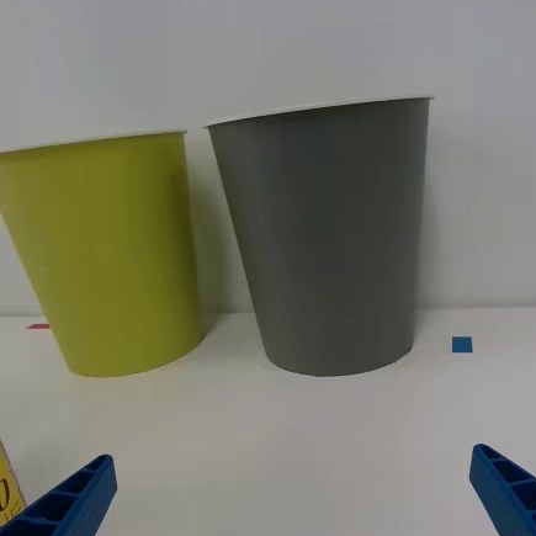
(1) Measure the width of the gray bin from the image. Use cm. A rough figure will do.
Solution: 16
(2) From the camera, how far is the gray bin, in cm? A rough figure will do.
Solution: 38
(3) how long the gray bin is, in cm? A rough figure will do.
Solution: 22
